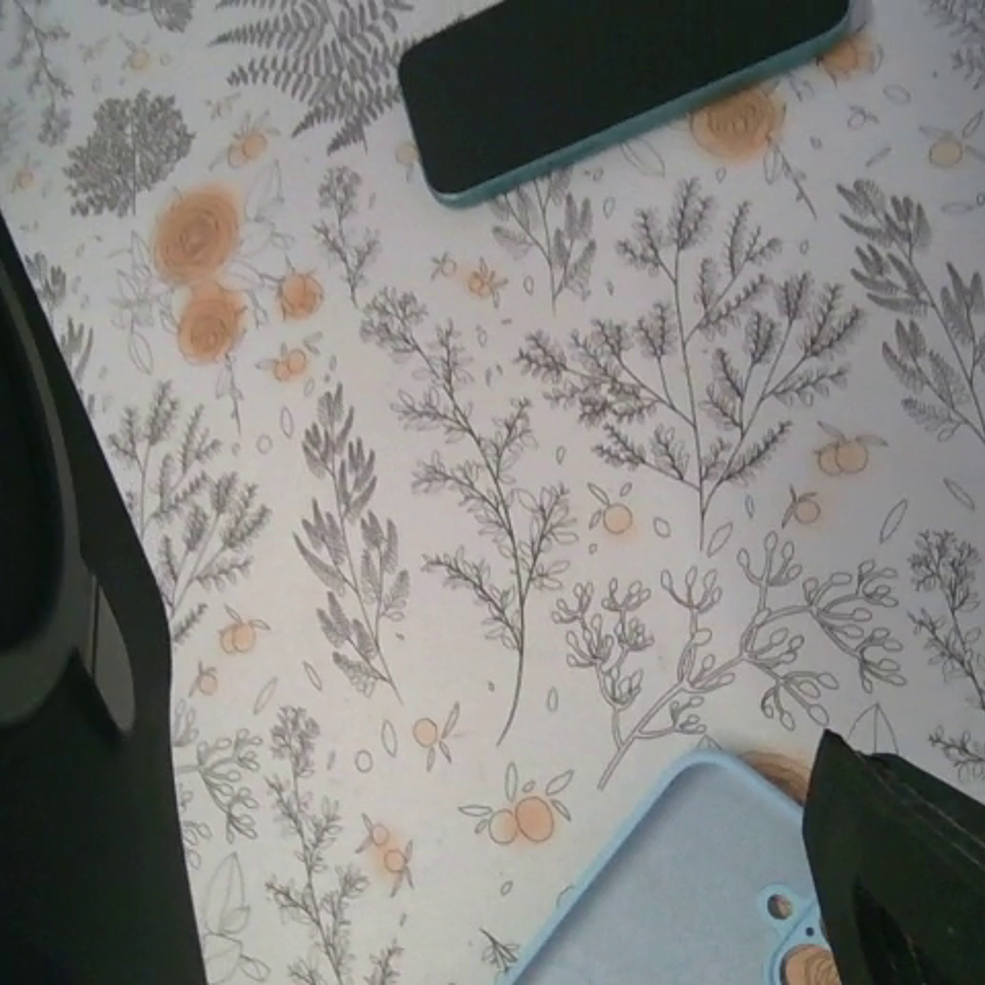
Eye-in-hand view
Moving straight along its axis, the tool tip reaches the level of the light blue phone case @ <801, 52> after 0.247m.
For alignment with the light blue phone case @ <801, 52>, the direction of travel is right.
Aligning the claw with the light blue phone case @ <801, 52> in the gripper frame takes 0.102m to the right and 0.081m up.
